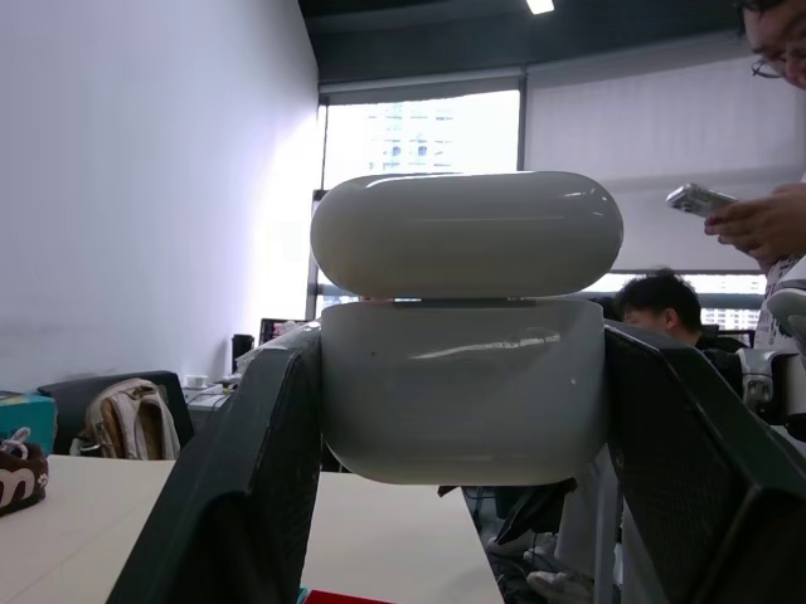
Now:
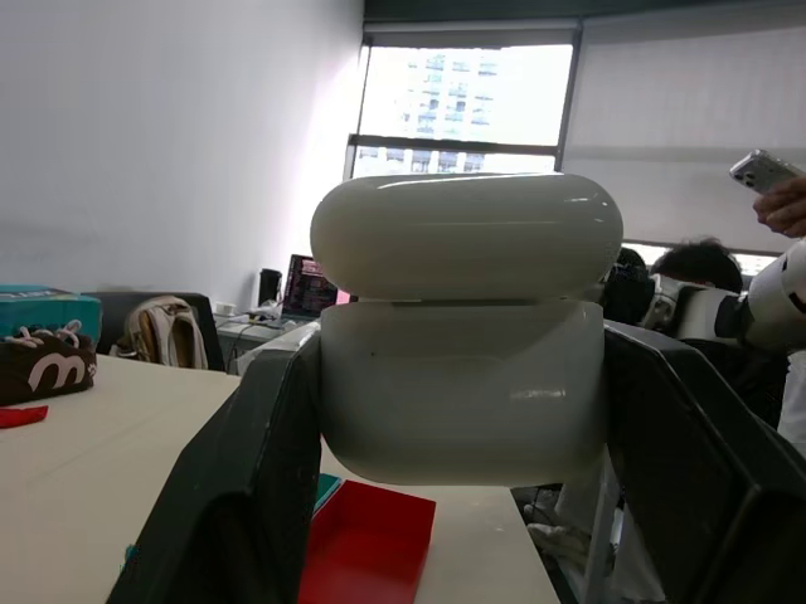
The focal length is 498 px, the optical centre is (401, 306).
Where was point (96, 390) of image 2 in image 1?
[49, 502]
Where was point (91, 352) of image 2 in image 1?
[41, 462]
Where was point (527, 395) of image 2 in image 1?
moved
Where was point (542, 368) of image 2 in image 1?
moved
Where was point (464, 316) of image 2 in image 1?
moved
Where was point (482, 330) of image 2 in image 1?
moved
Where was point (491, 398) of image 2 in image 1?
moved
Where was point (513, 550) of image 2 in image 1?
out of view
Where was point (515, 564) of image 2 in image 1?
out of view
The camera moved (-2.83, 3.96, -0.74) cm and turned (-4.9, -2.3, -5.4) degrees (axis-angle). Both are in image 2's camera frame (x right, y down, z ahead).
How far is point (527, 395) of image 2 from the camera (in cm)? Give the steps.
Match in image 1: it moved, so can't triangulate
Estimated depth ≈ 8.3 cm
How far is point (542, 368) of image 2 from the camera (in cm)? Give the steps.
Match in image 1: it moved, so can't triangulate
Estimated depth ≈ 8.4 cm
